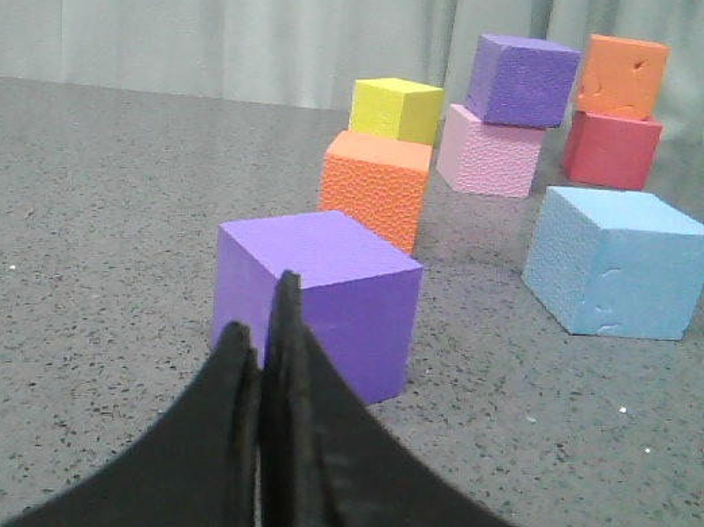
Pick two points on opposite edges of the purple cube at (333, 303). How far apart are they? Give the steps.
Real size ≈ 8.2 cm
Edge pixels: (215, 285), (414, 316)
Apparent size = sqrt((414 - 215)^2 + (316 - 285)^2) = 201 px
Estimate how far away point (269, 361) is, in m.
0.116
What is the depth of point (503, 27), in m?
0.743
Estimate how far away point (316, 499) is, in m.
0.070
